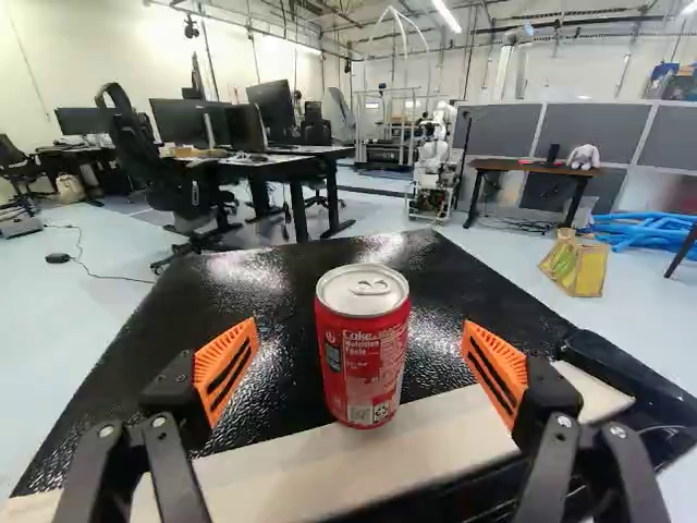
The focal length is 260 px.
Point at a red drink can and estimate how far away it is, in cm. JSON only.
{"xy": [362, 299], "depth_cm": 14.1}
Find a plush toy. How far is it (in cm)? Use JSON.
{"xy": [584, 157], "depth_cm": 224.8}
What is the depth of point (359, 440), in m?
0.175
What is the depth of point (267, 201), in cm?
341.1
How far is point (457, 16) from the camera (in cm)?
562.6
